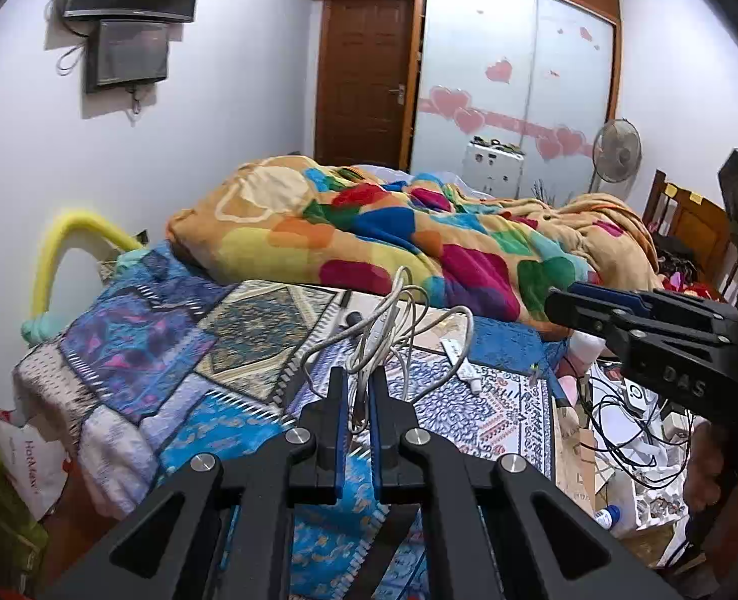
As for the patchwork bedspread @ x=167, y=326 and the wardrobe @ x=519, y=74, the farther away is the wardrobe.
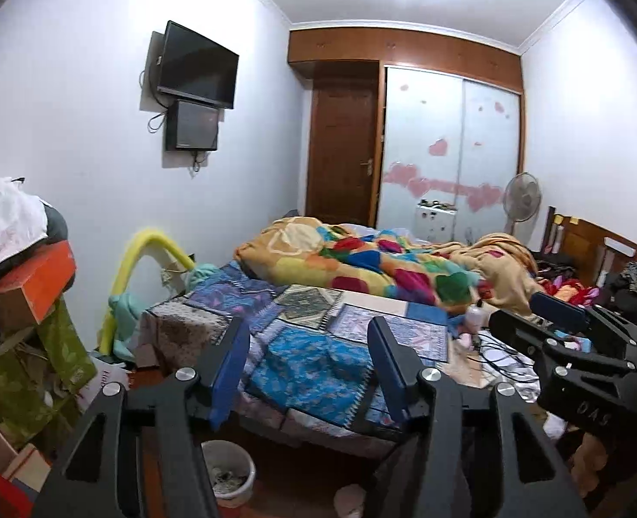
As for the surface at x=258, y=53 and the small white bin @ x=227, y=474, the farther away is the surface at x=258, y=53.
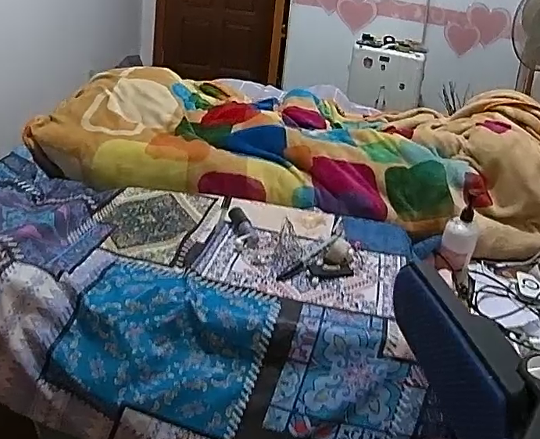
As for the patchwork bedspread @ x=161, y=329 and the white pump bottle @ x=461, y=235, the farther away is the white pump bottle.
